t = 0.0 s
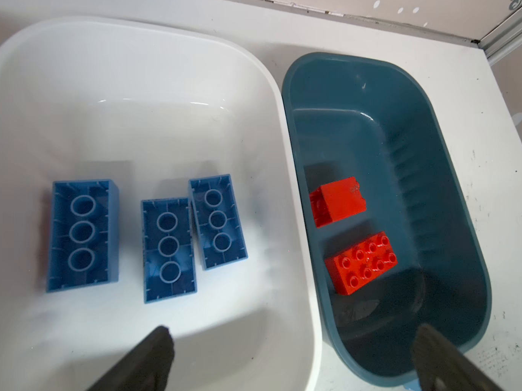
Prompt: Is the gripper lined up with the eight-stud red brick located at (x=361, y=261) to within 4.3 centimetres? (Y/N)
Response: N

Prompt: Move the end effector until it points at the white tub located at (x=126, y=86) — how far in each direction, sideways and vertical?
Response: Left 12.6 centimetres / up 6.6 centimetres

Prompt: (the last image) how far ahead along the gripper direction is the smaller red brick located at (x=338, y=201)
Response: About 13.6 centimetres

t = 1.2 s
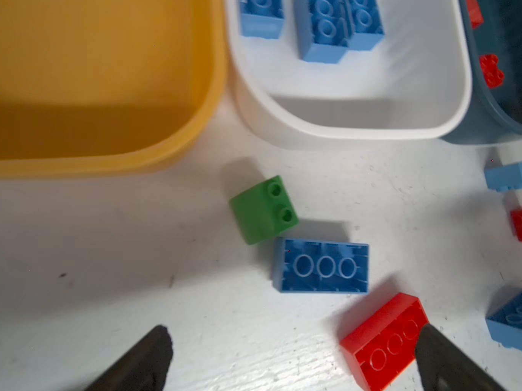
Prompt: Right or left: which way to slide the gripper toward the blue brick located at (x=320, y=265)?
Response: Right

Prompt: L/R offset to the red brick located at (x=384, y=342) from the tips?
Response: Right 6.6 centimetres

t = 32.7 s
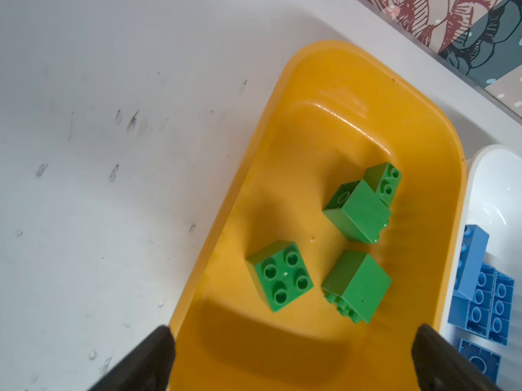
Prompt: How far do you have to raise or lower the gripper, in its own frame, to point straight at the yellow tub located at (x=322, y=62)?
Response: Up 8.2 centimetres

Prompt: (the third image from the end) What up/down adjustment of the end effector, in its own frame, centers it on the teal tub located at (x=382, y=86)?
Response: Up 5.8 centimetres

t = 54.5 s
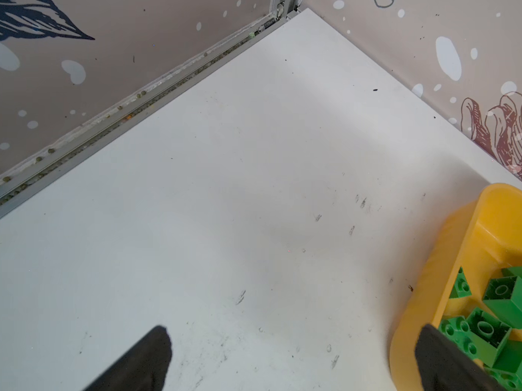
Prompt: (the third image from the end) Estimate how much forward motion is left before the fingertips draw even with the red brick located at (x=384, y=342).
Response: About 5.2 centimetres

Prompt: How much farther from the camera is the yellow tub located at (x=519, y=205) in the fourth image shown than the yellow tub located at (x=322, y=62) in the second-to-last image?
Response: 9.9 centimetres

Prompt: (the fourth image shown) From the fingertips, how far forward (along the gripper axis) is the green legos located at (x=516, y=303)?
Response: About 11.7 centimetres

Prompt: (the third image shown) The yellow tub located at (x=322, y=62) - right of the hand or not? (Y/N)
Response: Y

